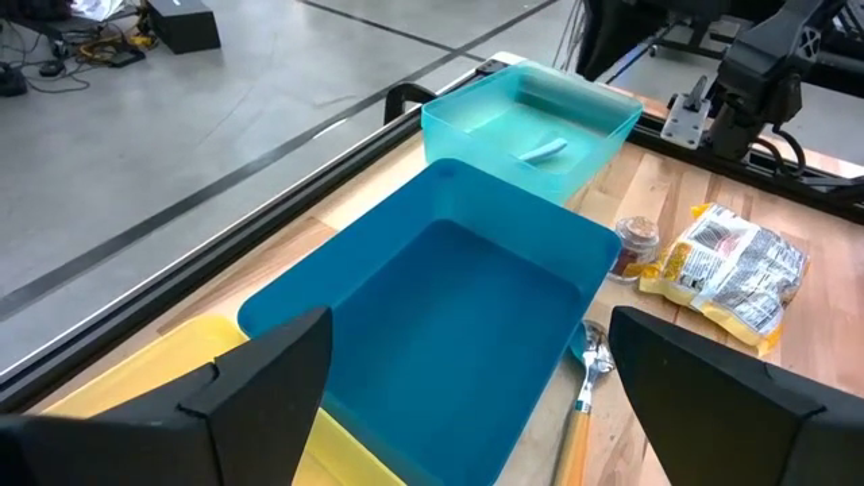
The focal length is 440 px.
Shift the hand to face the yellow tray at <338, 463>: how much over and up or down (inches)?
3 left and 6 down

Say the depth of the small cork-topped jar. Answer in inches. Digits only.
16

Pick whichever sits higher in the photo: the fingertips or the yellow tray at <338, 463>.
the fingertips

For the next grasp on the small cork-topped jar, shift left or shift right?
right

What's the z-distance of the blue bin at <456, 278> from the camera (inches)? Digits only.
16

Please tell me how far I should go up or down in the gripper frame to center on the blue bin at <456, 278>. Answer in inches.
4 down

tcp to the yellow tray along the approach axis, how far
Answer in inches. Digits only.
4

